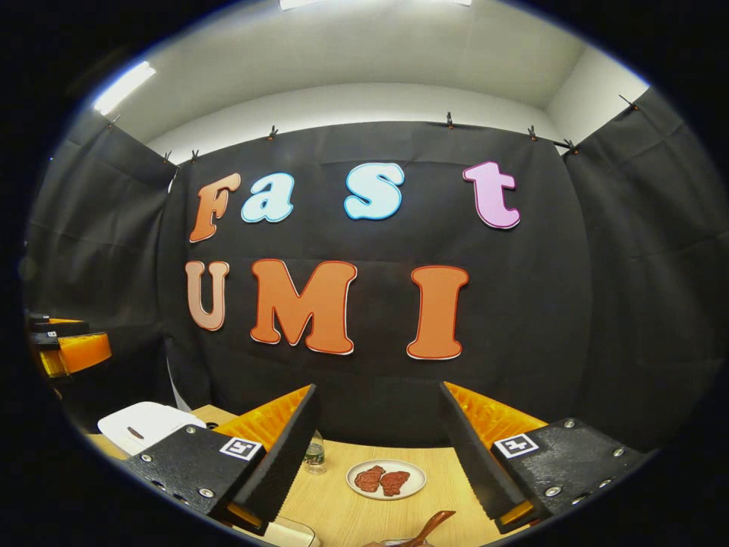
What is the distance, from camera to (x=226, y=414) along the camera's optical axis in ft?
2.330

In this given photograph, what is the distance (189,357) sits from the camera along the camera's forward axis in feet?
2.600

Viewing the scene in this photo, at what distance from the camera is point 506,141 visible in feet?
2.382

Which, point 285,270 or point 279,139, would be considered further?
point 279,139

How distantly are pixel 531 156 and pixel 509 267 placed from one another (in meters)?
0.571

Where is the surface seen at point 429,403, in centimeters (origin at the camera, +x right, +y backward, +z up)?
(20.0, -64.7, -46.6)

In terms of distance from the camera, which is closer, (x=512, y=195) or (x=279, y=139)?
(x=512, y=195)

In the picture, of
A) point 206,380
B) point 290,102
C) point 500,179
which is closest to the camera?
point 500,179

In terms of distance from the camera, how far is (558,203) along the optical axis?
660 millimetres

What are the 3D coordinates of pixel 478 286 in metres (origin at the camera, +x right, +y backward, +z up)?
(0.344, -0.676, -0.045)

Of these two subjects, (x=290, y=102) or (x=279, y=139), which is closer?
(x=279, y=139)

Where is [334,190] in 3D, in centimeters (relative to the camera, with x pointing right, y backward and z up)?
(-10.5, -78.8, 32.3)

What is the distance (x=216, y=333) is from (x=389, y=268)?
72.2 centimetres

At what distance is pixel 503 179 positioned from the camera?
702mm

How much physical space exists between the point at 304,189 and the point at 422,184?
0.413m

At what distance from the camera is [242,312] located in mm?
790

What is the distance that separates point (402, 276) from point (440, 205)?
0.288m

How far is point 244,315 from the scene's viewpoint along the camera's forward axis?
788mm

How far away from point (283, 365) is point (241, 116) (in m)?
1.428

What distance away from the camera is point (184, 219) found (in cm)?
86.7

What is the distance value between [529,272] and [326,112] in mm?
1176

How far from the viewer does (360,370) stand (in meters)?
0.699

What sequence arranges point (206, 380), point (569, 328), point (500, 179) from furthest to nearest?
point (206, 380) > point (500, 179) > point (569, 328)
